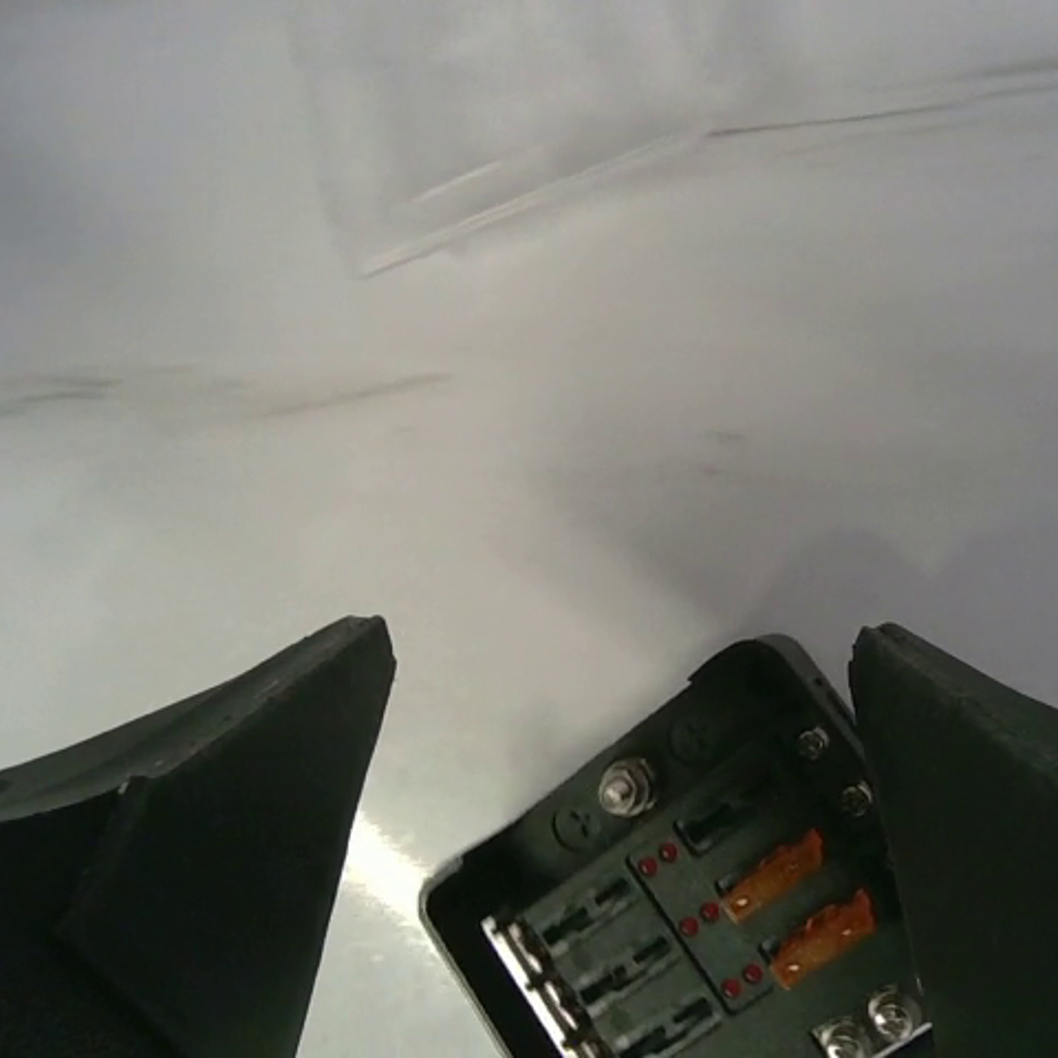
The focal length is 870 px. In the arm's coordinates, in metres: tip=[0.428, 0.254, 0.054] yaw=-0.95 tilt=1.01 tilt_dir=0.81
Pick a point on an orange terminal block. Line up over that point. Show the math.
Orange terminal block: at (834, 931)
Spot straight below the gripper: (664, 637)
Gap right in the image ~ 0.036 m
Gap up in the image ~ -0.053 m
Image right, in the arm's axes = (cos(yaw), sin(yaw)) = (cos(-0.95), sin(-0.95)) = (0.582, -0.813)
Image up, in the arm's axes = (-sin(yaw), cos(yaw)) = (0.813, 0.582)
Move = gap right * image right + gap up * image up = 0.036 * (0.582, -0.813) + (-0.053) * (0.813, 0.582) = (-0.022, -0.060) m
Goal = tip + move = (0.428, 0.254) + (-0.022, -0.060) = (0.406, 0.194) m
Distance to move = sqrt((-0.022)**2 + (-0.060)**2) = 0.064 m
Lined up to begin with (within 0.02 m)? 0.064 >= 0.02, so no
